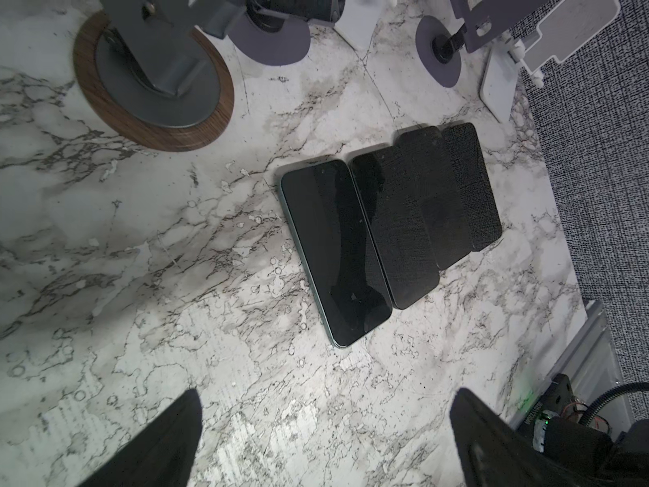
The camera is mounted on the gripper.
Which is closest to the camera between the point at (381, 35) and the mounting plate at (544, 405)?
Should be the point at (381, 35).

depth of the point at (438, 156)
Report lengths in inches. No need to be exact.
Roughly 12 in.

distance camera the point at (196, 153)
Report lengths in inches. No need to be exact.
Approximately 8 in.

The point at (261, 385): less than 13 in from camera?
yes

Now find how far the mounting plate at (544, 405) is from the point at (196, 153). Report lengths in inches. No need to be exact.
It's about 20 in.

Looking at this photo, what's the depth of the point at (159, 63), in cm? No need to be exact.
It's roughly 14 cm from the lens.

